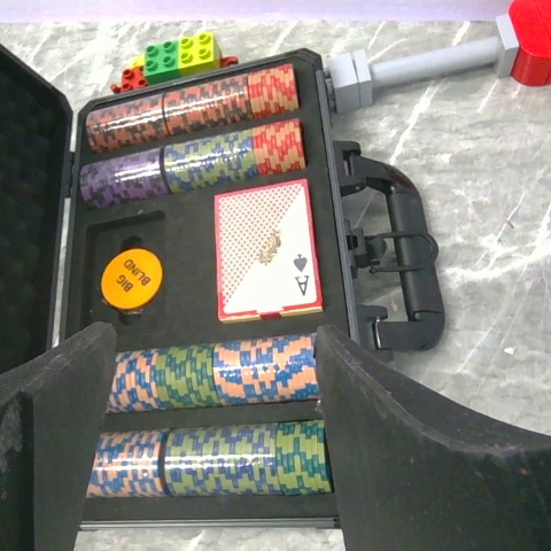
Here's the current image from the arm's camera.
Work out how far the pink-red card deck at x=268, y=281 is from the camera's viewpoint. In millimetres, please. 317 mm
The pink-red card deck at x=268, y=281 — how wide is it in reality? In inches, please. 2.5 in
